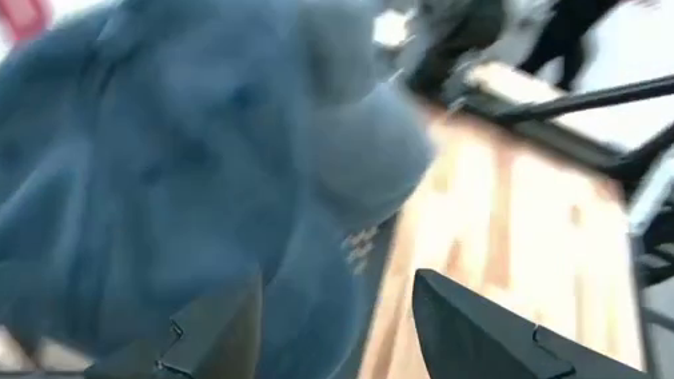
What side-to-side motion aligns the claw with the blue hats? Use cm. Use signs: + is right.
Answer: -7.0
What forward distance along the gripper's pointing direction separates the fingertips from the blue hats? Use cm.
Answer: 8.9
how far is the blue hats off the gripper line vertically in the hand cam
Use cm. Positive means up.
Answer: 0.8
